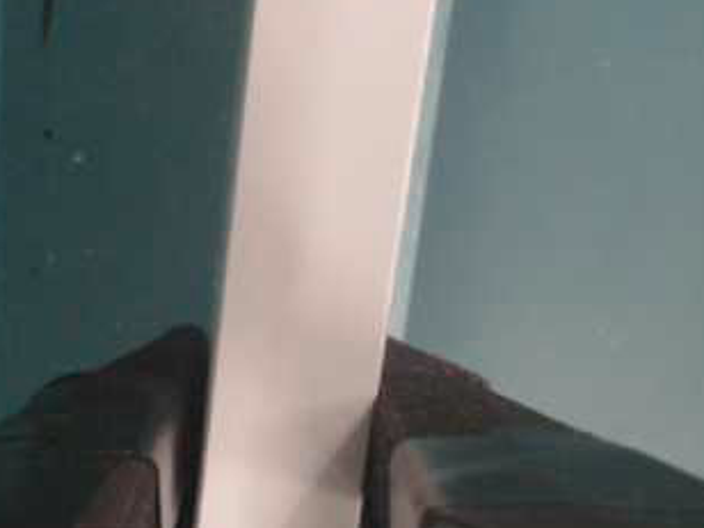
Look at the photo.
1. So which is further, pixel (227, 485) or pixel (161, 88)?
pixel (161, 88)
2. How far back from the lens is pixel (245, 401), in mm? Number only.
126
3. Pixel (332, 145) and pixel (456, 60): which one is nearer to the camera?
pixel (332, 145)
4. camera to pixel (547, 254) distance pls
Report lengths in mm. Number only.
200
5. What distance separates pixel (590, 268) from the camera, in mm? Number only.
201
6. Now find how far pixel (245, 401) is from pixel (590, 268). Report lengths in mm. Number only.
87
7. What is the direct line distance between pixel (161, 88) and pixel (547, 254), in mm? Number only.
57
